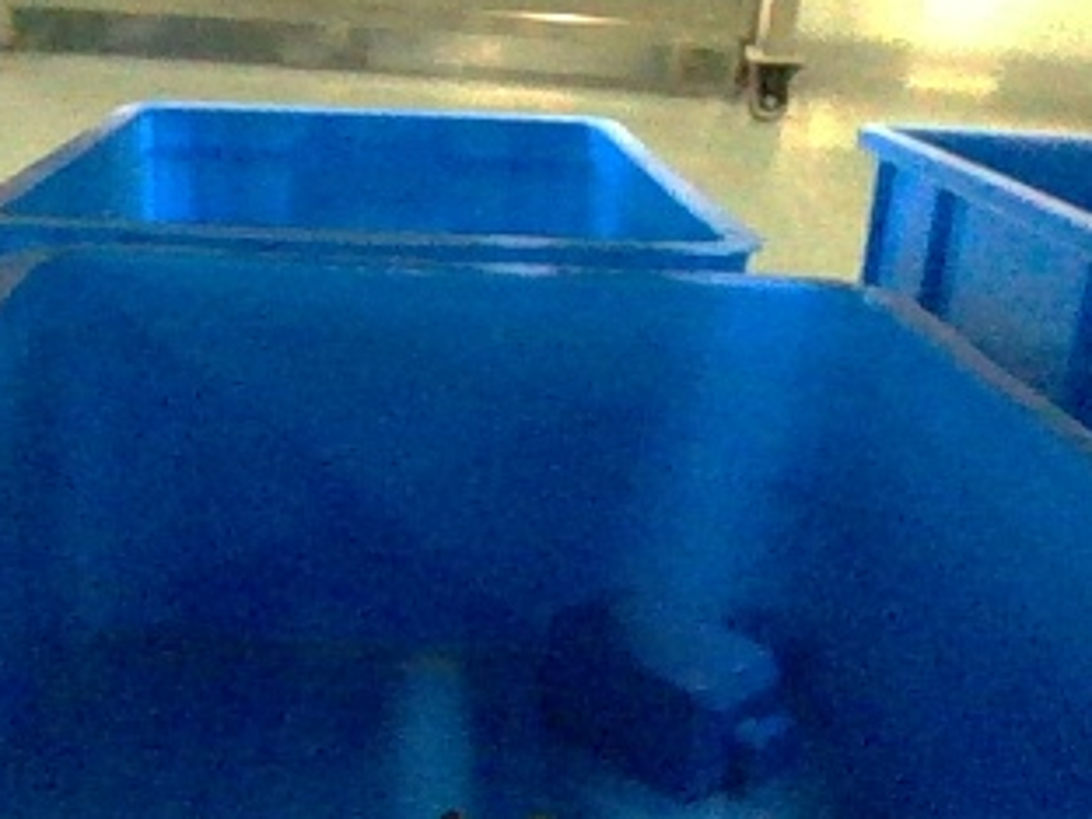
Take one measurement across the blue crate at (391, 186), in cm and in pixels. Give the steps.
Actual size ≈ 32.2 cm
Edge pixels: (5, 184), (687, 188)
Size in pixels = √((687 − 5)² + (188 − 184)²) = 682 px
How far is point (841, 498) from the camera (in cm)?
50.4
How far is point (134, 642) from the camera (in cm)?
56.0
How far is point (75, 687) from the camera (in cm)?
52.9
